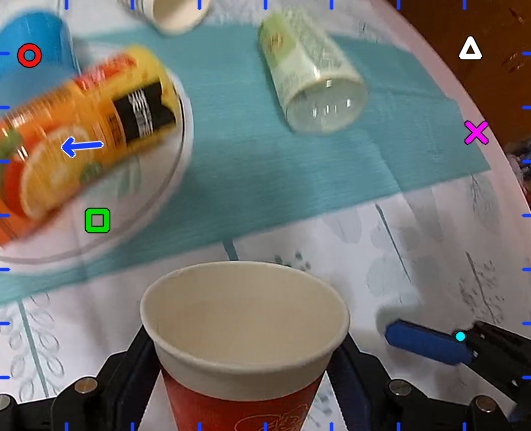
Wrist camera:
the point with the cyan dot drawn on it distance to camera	15.5cm
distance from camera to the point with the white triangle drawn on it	124.3cm
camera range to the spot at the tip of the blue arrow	11.8cm
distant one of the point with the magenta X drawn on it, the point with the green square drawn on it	the point with the magenta X drawn on it
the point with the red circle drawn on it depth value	12.2cm
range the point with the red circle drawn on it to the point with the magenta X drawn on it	53.0cm
